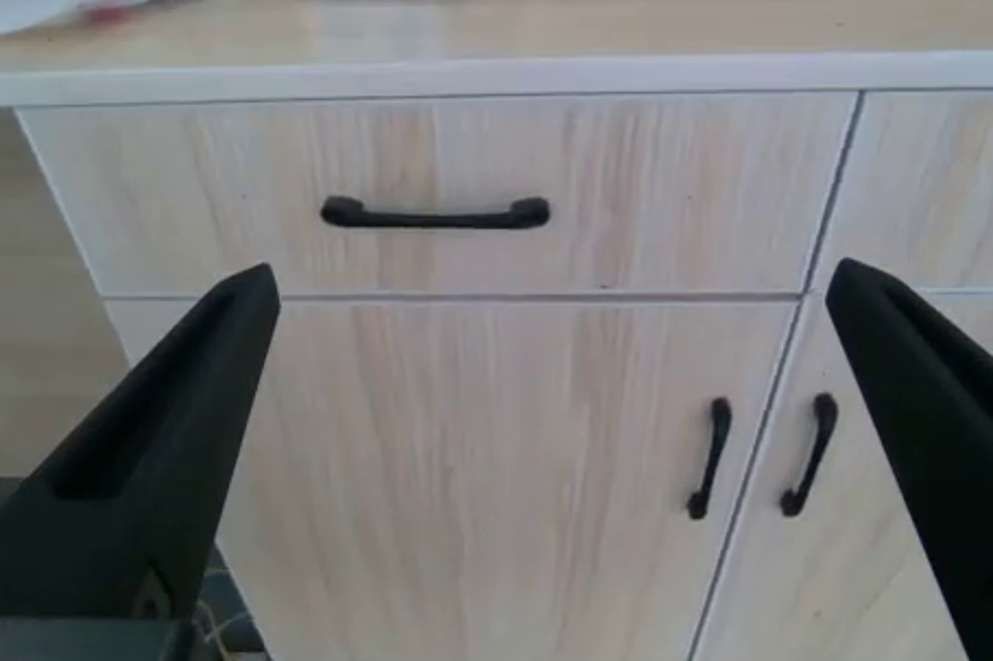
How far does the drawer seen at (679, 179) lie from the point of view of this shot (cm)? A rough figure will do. 43
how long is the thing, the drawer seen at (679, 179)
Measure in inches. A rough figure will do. 19
